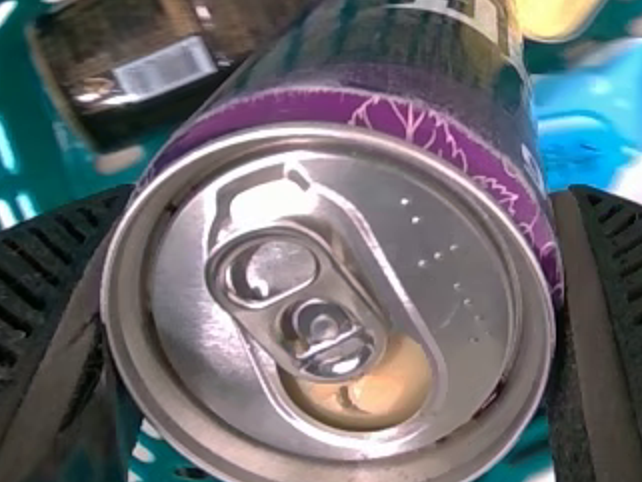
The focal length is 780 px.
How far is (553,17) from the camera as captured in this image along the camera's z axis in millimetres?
305

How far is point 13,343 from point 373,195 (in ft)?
0.14

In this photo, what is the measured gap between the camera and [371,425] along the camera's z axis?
0.10 meters

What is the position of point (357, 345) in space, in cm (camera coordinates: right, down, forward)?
(0.5, 1.2, 9.8)

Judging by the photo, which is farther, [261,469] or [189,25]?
[189,25]

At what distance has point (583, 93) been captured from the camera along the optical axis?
290 millimetres

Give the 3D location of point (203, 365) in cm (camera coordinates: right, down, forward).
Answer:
(-1.5, 1.6, 10.6)

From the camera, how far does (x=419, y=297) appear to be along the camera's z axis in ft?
0.32

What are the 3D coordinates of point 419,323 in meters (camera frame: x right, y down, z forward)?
(0.012, 0.010, 0.097)

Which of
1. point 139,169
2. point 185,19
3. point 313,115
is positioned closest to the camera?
point 313,115

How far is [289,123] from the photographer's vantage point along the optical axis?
9.0cm

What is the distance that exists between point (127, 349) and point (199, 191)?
0.89 inches

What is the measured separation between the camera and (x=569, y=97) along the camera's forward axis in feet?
0.96

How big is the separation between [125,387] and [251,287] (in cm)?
2.2

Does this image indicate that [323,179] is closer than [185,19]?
Yes

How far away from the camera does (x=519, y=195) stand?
9.1cm

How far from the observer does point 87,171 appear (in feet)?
1.17

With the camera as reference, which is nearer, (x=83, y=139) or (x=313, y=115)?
(x=313, y=115)

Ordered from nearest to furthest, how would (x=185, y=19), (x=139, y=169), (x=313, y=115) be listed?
(x=313, y=115) < (x=185, y=19) < (x=139, y=169)

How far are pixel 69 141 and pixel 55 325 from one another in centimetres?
27.2

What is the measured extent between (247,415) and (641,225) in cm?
6.0

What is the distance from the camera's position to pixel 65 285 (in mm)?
103
